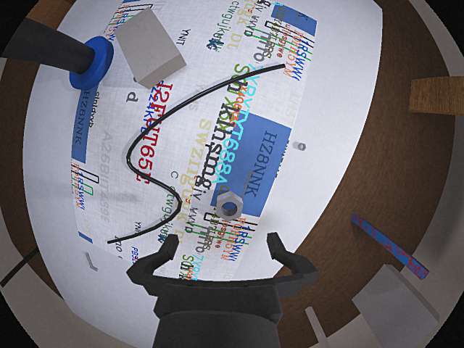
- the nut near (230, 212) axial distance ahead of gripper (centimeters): 6.6
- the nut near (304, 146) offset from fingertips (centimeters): 10.7 to the right, 7.6 up, 8.0 forward
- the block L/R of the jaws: left
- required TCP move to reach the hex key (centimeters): 31.9 to the left, 16.7 down, 4.9 forward
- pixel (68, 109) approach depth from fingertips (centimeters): 6.9
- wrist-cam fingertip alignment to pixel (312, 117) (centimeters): 12.0 to the right, 11.8 up
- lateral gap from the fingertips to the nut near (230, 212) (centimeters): 0.9 to the right
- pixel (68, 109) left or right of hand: left
